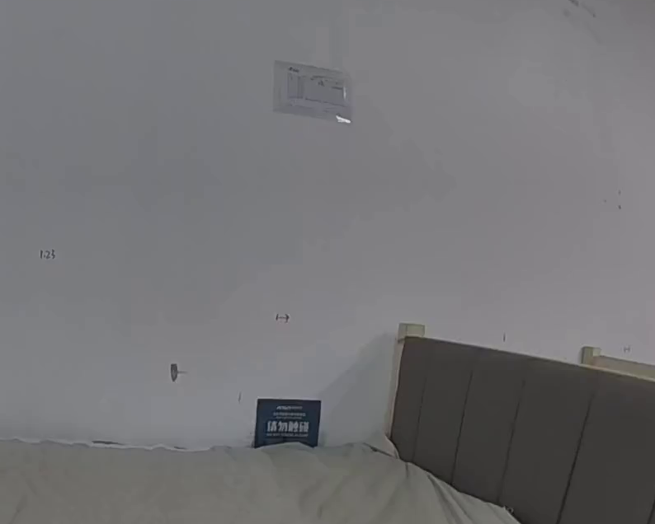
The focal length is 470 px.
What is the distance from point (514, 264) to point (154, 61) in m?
1.236

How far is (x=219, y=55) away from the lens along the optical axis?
1.221 meters

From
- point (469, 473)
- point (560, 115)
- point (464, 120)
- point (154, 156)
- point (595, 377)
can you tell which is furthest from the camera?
point (560, 115)

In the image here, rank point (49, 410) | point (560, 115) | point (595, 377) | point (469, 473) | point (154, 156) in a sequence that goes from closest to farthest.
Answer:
point (595, 377)
point (469, 473)
point (49, 410)
point (154, 156)
point (560, 115)

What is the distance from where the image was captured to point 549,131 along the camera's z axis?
1645 millimetres

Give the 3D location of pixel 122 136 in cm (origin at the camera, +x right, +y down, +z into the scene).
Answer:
(-50.0, -34.3, 110.9)

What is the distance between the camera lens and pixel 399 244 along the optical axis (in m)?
1.359

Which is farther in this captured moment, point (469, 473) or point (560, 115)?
point (560, 115)

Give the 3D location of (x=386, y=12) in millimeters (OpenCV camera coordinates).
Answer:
(231, -813, 1432)

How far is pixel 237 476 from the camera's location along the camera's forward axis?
2.782ft

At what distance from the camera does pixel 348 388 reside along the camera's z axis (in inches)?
49.71

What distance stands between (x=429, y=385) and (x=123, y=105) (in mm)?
1028

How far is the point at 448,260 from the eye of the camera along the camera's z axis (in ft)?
4.648

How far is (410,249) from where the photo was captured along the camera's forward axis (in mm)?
1370

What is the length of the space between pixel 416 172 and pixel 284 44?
52.3 cm

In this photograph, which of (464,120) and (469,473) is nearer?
(469,473)

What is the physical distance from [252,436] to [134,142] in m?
0.828

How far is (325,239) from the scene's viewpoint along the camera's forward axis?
1.277 metres

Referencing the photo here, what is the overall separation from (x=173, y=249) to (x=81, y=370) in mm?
386

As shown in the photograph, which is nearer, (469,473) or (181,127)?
(469,473)

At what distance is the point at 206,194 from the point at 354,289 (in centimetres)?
46.7

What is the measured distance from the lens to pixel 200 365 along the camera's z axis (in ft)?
3.689

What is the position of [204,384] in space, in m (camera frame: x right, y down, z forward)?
(-0.306, 0.307, 1.123)
